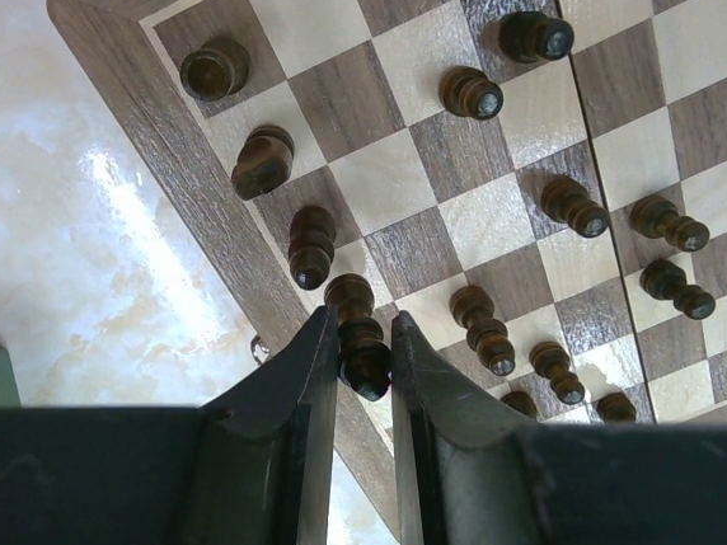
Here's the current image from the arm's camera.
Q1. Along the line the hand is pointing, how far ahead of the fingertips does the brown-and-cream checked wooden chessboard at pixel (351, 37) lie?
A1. About 72 mm.

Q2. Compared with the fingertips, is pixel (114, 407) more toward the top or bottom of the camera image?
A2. Bottom.

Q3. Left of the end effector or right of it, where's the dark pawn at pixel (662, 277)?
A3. Right.

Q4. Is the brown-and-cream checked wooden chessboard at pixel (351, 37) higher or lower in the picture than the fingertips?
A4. Higher.

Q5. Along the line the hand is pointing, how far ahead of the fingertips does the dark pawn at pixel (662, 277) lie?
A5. About 39 mm.

